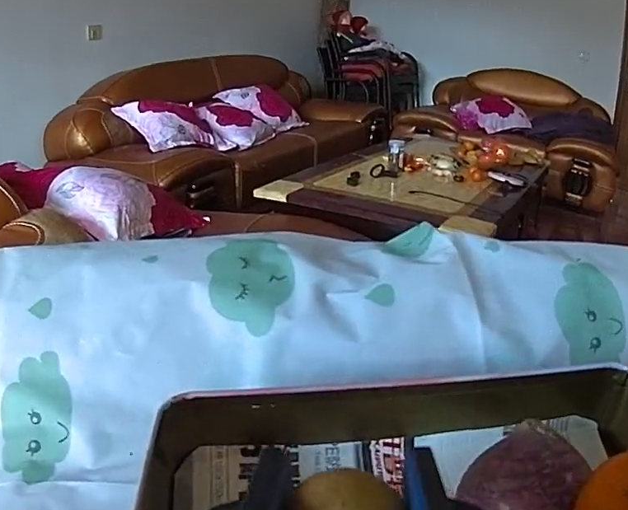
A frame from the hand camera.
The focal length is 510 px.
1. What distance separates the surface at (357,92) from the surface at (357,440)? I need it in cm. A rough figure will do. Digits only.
400
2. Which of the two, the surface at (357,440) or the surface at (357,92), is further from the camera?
surface at (357,92)
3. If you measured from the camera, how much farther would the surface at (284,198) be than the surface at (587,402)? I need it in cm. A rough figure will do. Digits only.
143
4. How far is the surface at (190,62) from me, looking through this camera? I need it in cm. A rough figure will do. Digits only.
290
